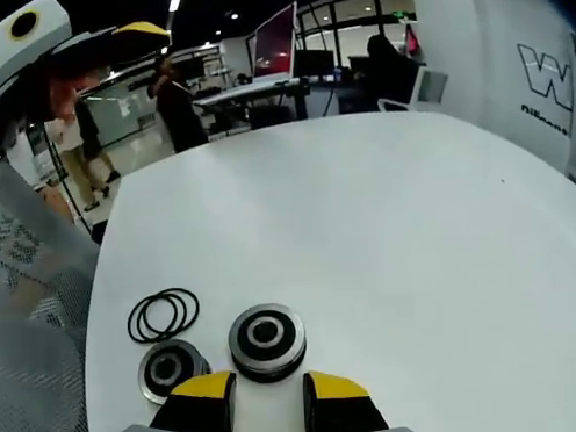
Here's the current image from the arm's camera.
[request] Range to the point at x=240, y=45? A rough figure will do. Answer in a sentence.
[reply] In this image, the depth of the point at x=240, y=45 is roughly 412 centimeters.
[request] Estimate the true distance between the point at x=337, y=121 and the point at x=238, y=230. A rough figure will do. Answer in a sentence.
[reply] The straight-line distance between the point at x=337, y=121 and the point at x=238, y=230 is 48 centimeters.
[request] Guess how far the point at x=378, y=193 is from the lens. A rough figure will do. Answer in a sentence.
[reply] By my estimate, the point at x=378, y=193 is 27 centimeters from the camera.
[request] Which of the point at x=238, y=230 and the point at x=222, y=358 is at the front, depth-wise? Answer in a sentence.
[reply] The nearer to the camera, of the point at x=238, y=230 and the point at x=222, y=358, is the point at x=222, y=358.
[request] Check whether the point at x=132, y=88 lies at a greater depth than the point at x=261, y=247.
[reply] Yep
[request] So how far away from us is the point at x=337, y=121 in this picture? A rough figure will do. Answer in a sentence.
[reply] From where the picture was taken, the point at x=337, y=121 is about 60 centimeters away.
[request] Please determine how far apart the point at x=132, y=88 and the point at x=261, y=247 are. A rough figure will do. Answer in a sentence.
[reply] The direct distance between the point at x=132, y=88 and the point at x=261, y=247 works out to 534 centimeters.
